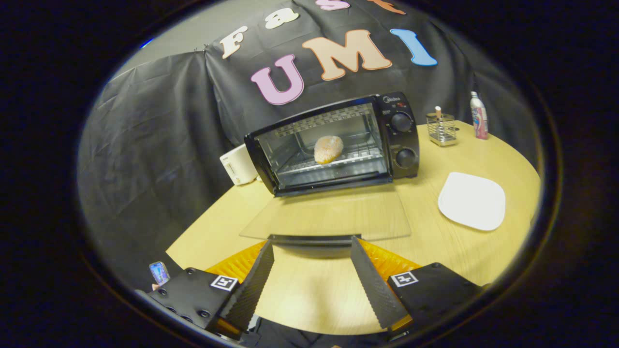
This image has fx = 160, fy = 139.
**Range to the surface at (211, 277)? Use meters. A rough figure will do. Answer in JSON.**
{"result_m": 0.06}

**Range to the surface at (423, 117)? Use meters. A rough figure will do. Answer in JSON.**
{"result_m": 0.56}

**Range to the surface at (213, 247)? Use meters. A rough figure will do. Answer in JSON.**
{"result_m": 0.29}

**Range to the surface at (292, 269)? Use meters. A rough figure will do. Answer in JSON.**
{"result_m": 0.20}

**Range to the surface at (249, 180)? Use meters. A rough figure will do. Answer in JSON.**
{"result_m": 0.62}

